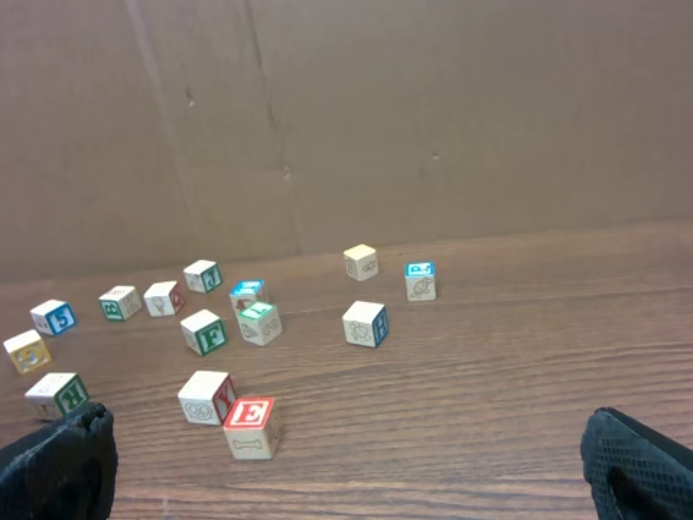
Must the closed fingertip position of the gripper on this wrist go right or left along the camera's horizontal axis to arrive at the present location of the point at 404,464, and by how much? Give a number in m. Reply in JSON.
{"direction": "right", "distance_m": 0.037}

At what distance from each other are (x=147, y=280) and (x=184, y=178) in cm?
15.3

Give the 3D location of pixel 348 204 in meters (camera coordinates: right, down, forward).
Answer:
(0.004, -0.073, 0.613)

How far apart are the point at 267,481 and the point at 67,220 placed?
54.6cm

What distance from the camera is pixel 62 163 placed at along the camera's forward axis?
644 mm

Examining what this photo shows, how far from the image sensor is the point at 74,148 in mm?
630

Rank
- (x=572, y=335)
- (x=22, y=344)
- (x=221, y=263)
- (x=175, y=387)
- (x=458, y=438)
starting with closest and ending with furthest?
1. (x=458, y=438)
2. (x=572, y=335)
3. (x=175, y=387)
4. (x=22, y=344)
5. (x=221, y=263)

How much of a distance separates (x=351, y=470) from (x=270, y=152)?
0.41m

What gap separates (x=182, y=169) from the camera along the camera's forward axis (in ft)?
2.04

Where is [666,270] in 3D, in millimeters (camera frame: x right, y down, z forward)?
(328, 11, 466)

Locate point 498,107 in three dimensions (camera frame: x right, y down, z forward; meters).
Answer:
(0.177, -0.177, 0.536)

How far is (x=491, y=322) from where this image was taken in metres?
0.44

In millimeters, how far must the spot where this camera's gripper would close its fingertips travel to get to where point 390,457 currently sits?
246

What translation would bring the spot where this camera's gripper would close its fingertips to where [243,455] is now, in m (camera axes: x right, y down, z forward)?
(-0.076, 0.106, 0.242)

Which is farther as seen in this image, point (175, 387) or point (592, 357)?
point (175, 387)

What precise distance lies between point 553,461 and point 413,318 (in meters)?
0.20

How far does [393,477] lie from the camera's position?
0.30m

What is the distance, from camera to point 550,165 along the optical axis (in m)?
0.56

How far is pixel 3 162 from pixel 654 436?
0.80 m

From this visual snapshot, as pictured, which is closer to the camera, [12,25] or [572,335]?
[572,335]

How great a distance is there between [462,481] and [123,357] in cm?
36.2

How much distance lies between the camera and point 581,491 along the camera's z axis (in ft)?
0.89

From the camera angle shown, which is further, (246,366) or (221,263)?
(221,263)

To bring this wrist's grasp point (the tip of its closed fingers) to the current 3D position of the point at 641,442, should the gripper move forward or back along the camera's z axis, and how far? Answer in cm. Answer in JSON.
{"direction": "back", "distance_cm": 1.9}

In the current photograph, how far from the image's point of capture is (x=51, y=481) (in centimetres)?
7.6

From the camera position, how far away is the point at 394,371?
0.40m

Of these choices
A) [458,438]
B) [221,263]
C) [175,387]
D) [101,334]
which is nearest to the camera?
[458,438]
